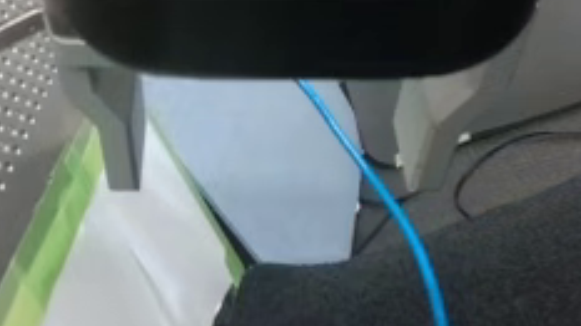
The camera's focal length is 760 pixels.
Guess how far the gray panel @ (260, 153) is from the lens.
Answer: 101.3 cm
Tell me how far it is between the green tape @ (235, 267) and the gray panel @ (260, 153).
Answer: 18.4 cm
